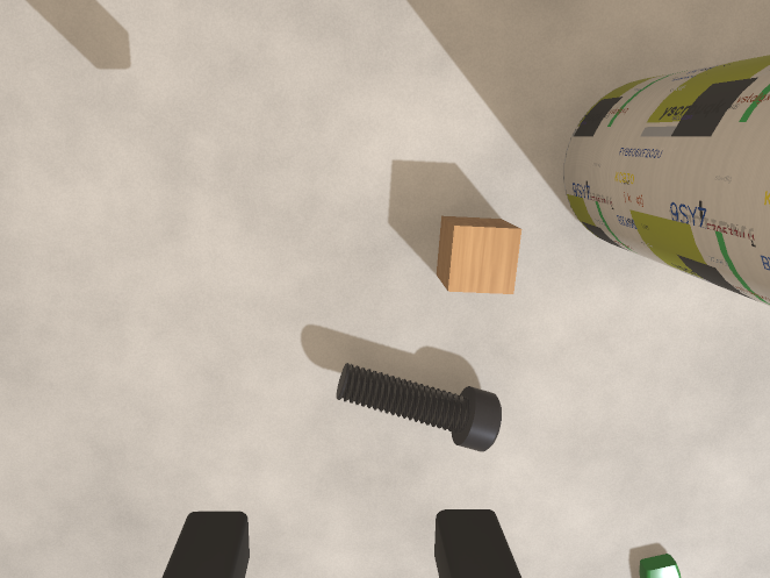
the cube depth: 7.8 inches
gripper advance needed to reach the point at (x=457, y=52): 4.7 inches
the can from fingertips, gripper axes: right by 3.5 inches / up by 2.9 inches / forward by 1.7 inches
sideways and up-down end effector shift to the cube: right by 2.0 inches / up by 1.6 inches
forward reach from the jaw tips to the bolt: 4.1 inches
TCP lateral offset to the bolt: right by 1.3 inches
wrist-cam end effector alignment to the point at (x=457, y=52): right by 1.7 inches / up by 4.5 inches
